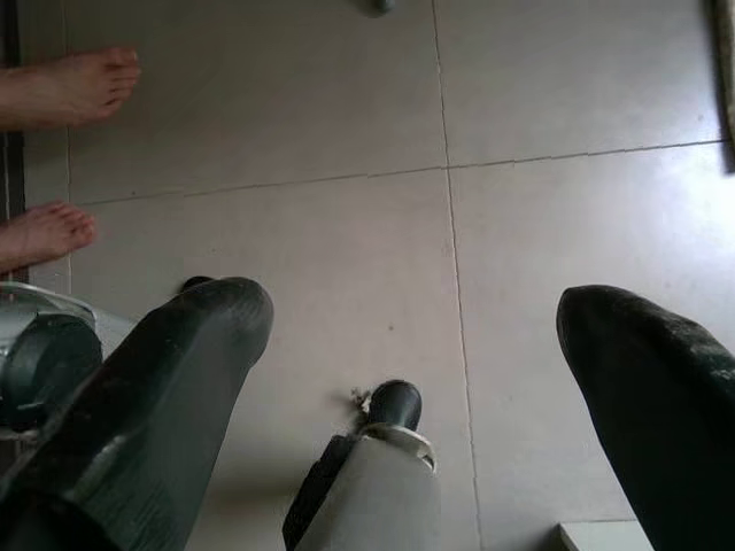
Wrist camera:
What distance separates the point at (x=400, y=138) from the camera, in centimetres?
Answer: 64.8 centimetres
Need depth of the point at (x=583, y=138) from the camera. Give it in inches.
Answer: 24.3 inches
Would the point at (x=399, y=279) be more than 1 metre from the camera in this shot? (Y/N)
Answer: N
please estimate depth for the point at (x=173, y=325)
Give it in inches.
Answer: 2.8 inches
